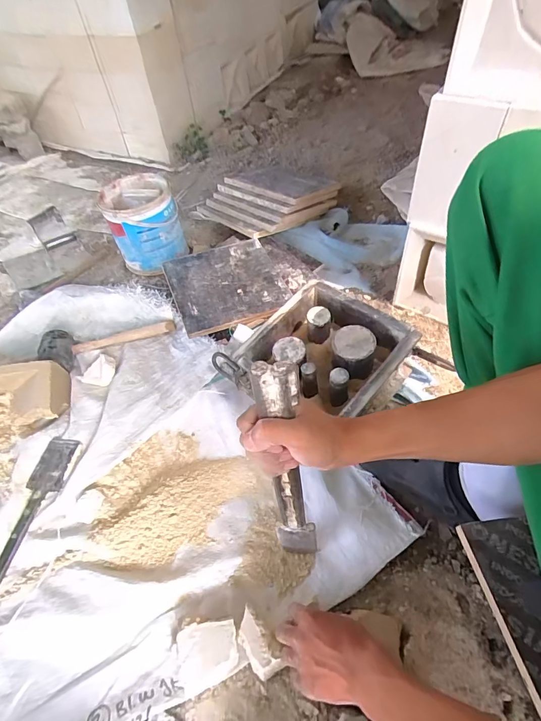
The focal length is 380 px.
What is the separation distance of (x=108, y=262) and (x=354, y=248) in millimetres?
663

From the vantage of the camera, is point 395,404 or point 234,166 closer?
point 395,404

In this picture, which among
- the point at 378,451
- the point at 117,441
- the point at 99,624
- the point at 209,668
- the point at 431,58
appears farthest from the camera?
the point at 431,58

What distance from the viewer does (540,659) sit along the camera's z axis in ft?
1.246

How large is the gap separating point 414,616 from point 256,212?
35.56 inches

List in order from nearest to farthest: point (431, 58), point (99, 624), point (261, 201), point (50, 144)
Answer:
1. point (99, 624)
2. point (261, 201)
3. point (50, 144)
4. point (431, 58)

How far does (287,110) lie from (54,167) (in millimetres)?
938

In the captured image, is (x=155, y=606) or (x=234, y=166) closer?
(x=155, y=606)

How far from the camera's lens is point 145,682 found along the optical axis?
492mm

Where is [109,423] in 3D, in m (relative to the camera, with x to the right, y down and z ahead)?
(-0.296, 0.116, 0.701)

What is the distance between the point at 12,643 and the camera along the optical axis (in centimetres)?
52.6

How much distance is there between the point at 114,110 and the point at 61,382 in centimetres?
103.1

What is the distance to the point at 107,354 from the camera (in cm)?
83.2

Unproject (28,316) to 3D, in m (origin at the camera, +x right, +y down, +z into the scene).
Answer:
(-0.556, -0.100, 0.876)

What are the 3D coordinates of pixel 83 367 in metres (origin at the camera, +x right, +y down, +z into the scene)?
(-0.411, 0.015, 0.838)

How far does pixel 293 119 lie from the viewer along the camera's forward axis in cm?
155.7

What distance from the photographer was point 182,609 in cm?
53.9

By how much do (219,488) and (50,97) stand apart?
1414mm

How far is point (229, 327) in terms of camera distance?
80.8 centimetres

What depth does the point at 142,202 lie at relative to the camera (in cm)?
88.9

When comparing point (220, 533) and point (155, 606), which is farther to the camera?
point (220, 533)

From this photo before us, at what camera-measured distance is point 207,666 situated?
48.0 cm

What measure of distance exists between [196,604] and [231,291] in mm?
589
